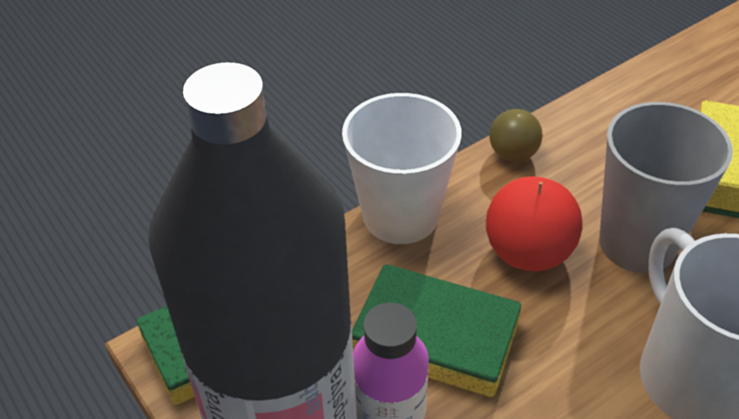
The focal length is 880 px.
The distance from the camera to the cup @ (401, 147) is 0.704 metres.
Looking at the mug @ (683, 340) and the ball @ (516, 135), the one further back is the ball.
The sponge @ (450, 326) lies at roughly 0.609 metres from the camera.
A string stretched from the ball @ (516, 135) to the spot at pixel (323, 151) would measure 1.125 metres.
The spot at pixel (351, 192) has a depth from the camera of 1.743 metres.
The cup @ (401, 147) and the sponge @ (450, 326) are 0.164 metres apart.
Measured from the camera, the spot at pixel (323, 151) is 1.825 metres away.
